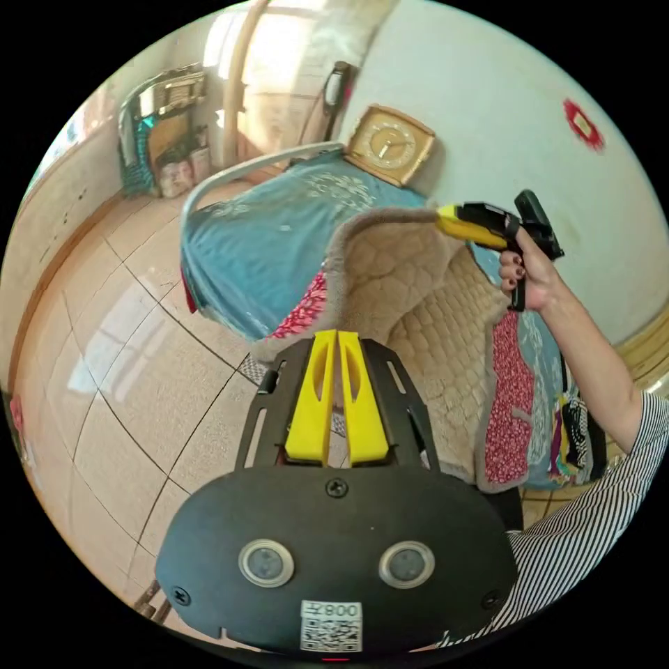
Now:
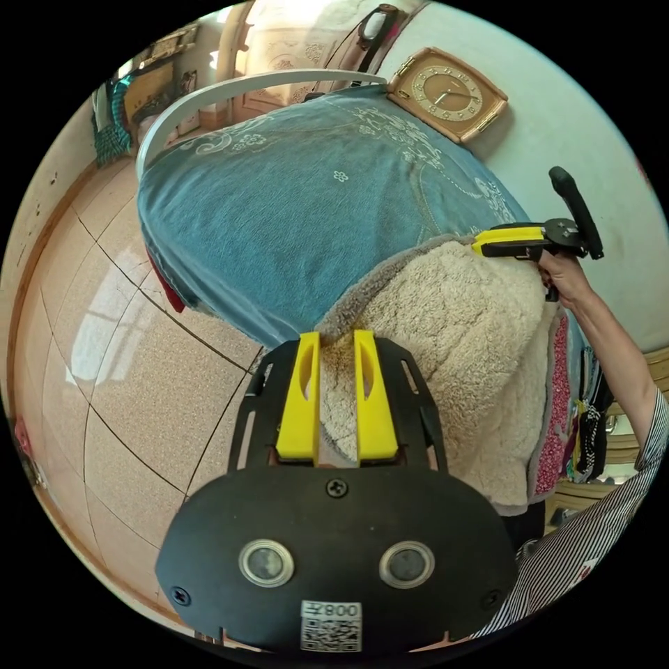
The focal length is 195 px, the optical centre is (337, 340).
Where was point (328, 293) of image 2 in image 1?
[267, 281]
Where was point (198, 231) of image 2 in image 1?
[214, 255]
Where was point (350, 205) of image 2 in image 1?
[286, 244]
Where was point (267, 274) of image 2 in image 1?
[242, 274]
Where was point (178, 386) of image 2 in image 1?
[180, 378]
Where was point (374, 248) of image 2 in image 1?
[294, 262]
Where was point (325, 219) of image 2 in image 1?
[271, 250]
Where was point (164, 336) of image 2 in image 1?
[174, 339]
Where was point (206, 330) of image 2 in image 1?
[209, 336]
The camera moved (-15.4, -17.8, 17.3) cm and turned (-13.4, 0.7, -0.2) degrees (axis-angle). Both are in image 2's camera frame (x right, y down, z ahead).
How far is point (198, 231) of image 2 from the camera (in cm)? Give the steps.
In image 1: (214, 255)
Lens distortion: too large to triangulate
Depth by eye ≈ 16.8 cm
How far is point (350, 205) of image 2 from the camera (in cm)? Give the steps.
In image 1: (286, 244)
Lens distortion: too large to triangulate
Depth by eye ≈ 22.1 cm
